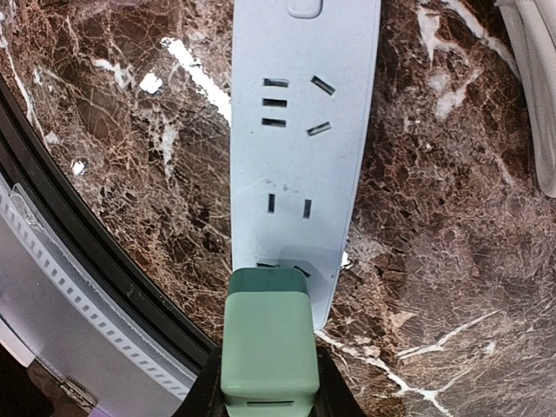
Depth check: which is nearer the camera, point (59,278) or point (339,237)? That would be point (339,237).
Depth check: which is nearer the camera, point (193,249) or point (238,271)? That would be point (238,271).
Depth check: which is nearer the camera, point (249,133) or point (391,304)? That would be point (249,133).
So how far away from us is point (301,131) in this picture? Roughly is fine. About 0.09 meters from the camera.
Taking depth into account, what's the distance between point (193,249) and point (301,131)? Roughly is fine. I'd say 0.10 meters.
